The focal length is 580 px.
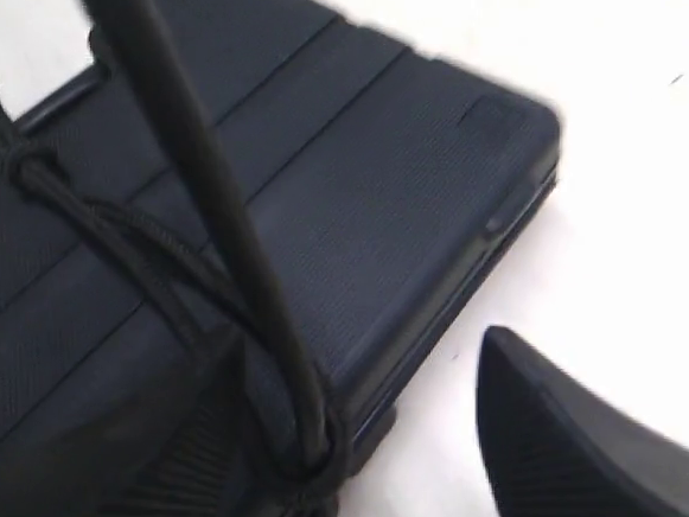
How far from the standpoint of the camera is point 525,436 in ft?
0.31

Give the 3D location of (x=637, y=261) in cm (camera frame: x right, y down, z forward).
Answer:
(12.2, 0.1, 24.5)

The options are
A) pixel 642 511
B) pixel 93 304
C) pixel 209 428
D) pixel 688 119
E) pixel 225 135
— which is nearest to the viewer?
pixel 642 511

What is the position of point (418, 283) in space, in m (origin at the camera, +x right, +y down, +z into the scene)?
(0.024, 0.008, 0.189)

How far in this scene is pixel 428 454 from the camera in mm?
220

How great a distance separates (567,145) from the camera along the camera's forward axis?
27.7cm

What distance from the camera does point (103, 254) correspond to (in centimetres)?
20.2

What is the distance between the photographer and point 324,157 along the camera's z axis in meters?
0.22

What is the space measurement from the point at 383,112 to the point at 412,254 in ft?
0.21

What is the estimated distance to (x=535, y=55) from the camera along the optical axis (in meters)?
0.31

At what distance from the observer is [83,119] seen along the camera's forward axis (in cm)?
24.1

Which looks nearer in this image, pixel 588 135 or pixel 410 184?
pixel 410 184

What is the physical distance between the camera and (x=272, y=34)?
0.836 feet

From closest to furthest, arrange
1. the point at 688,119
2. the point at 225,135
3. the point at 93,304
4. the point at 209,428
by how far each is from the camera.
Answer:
1. the point at 209,428
2. the point at 93,304
3. the point at 225,135
4. the point at 688,119

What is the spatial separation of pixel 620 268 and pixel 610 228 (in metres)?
0.02

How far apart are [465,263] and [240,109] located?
11.0 cm

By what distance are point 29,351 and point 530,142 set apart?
0.18 m

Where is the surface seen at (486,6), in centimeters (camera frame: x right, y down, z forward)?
(8.1, -14.4, 33.0)

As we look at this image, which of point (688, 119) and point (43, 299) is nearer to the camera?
point (43, 299)

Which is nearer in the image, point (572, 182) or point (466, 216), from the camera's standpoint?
point (466, 216)

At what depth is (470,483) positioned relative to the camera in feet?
0.70

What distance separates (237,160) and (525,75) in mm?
167

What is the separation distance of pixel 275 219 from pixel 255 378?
5.9 centimetres
